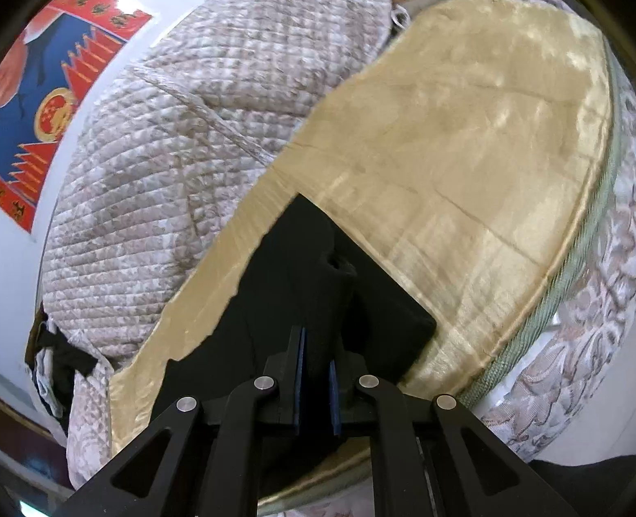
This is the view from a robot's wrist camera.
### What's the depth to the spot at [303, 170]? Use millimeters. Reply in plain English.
The spot at [303, 170] sits 327 mm from the camera.

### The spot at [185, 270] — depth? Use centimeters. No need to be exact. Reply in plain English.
The distance between the lens and the spot at [185, 270] is 52 cm.

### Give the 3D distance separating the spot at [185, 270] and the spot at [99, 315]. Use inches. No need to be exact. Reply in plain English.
The actual distance between the spot at [185, 270] and the spot at [99, 315] is close to 13 in.

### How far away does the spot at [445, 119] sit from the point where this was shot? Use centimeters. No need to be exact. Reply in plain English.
The range from the camera to the spot at [445, 119] is 18 cm.

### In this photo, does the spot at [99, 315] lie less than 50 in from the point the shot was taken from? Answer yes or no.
Yes

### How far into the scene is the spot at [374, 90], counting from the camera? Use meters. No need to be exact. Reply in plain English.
The camera is separated from the spot at [374, 90] by 0.31 m.

